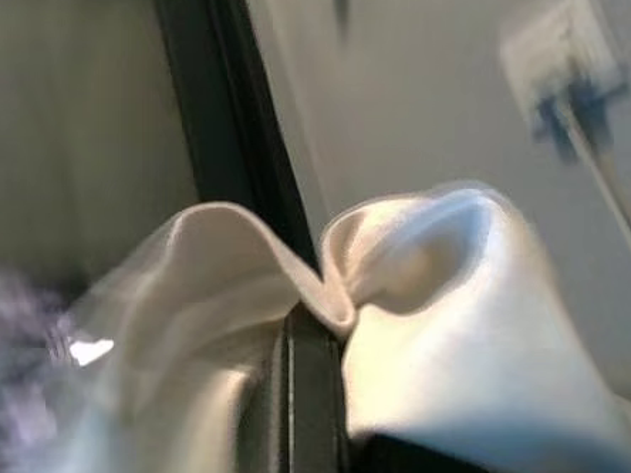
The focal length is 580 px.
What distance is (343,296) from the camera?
0.283ft

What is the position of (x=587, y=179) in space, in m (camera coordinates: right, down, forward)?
(0.215, -0.045, 0.472)

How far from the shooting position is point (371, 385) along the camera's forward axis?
7.1 centimetres

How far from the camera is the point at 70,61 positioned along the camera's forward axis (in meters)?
0.78

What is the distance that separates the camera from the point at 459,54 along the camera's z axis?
55.3 cm

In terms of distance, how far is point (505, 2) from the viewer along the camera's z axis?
0.51 meters

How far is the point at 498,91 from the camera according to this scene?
0.52 metres

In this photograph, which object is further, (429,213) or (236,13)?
(236,13)

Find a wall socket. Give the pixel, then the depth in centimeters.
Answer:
(566, 57), 47.6 centimeters

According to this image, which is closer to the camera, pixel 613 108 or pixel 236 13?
pixel 613 108

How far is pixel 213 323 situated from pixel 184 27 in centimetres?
75.4

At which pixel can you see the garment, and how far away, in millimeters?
(444, 318), 73 millimeters

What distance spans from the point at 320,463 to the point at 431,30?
57.3 cm

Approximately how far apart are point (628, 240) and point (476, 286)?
0.44m

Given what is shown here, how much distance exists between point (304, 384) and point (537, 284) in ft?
0.10

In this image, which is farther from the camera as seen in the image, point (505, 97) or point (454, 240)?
point (505, 97)

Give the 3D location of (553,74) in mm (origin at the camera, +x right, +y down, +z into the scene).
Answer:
(194, -133, 484)

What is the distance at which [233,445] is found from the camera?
0.257 ft

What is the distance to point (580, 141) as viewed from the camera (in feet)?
1.55
